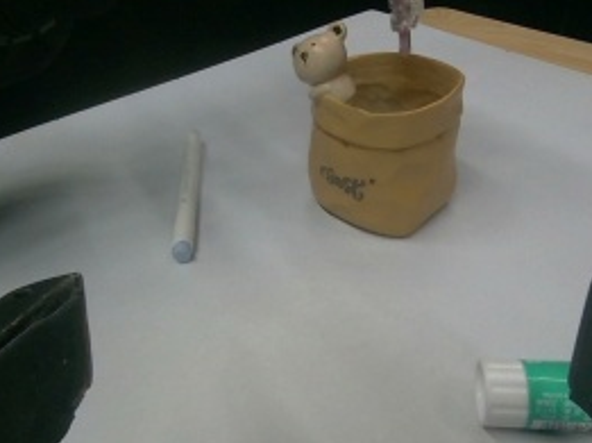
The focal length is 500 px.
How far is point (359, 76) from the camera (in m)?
0.278
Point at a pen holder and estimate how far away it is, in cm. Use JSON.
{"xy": [384, 135], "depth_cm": 23.3}
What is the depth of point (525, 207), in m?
0.281
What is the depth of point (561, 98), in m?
0.362
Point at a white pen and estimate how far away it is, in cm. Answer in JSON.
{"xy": [187, 214], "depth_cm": 30.9}
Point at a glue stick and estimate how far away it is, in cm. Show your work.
Location: (525, 400)
Opposite edges: (538, 362), (538, 428)
Size in the image = 428 - 362 = 66 px
Real size ≈ 2.3 cm
Distance from the camera = focal length × real size / size in the image = 500 × 2.3 / 66 = 17.4 cm
